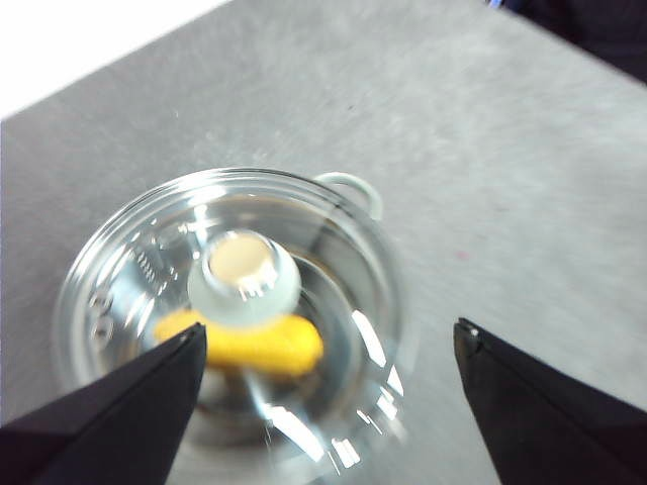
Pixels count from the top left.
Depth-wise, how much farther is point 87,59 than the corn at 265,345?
Roughly 25.3 centimeters farther from the camera.
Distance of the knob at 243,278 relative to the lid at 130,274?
roughly 12.4 centimeters
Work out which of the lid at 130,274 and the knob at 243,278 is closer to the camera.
The knob is closer to the camera.
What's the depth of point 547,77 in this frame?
I'd say 69.8 centimeters.
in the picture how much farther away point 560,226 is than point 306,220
Close to 16.6 centimeters.
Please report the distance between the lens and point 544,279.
It's 51.6 centimeters away.
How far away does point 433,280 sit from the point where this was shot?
The depth is 50.3 centimeters.
